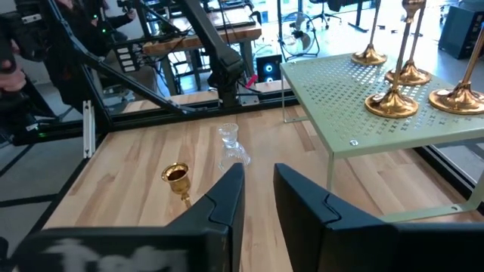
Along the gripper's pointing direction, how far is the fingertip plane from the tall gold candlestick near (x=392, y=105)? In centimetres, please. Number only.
23.1
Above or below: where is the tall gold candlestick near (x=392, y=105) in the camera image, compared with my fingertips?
above
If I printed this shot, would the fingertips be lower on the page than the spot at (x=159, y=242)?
no
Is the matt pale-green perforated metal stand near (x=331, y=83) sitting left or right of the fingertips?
right
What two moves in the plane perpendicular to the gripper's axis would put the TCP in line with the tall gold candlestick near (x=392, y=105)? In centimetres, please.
right by 19.6, then down by 2.4
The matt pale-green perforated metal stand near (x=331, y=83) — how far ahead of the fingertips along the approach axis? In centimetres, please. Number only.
34.7
